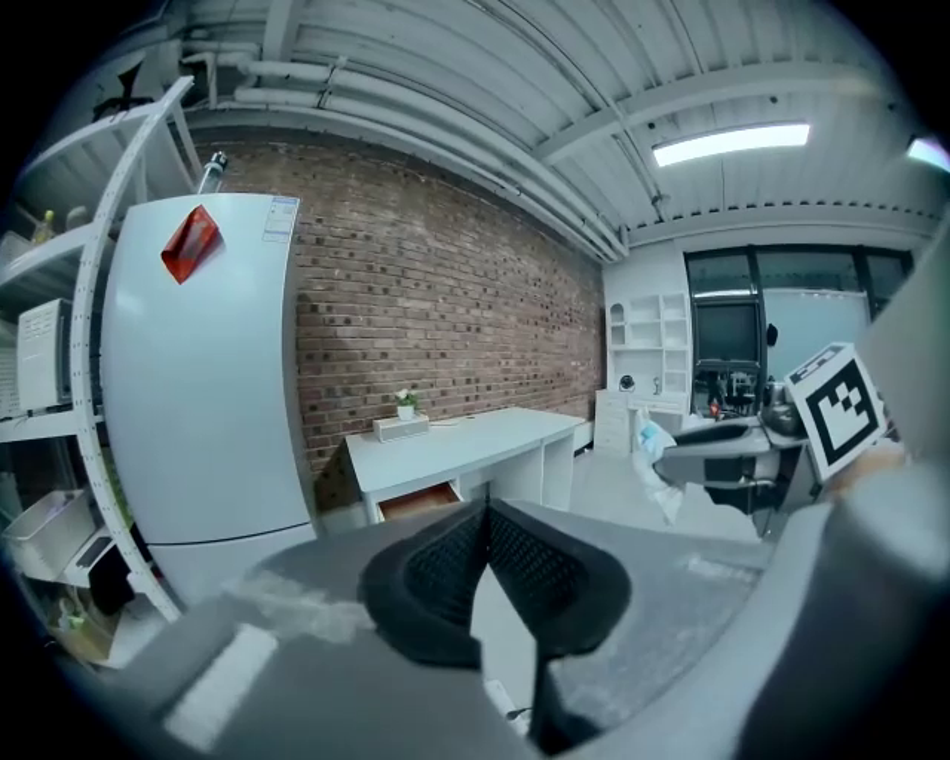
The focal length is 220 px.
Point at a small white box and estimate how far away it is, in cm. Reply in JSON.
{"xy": [394, 428], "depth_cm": 94.6}
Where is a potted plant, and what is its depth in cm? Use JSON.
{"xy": [404, 400], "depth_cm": 102.2}
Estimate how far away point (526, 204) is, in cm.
165.4
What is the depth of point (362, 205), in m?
0.95
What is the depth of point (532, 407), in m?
1.88
